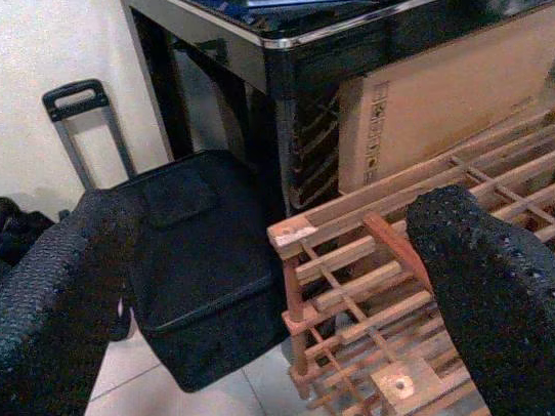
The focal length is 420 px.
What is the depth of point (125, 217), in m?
0.091
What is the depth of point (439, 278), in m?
0.090
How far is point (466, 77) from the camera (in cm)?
55.4
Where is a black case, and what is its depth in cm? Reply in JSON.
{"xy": [229, 321], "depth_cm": 70.2}
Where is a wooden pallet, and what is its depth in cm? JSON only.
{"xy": [388, 367], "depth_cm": 34.4}
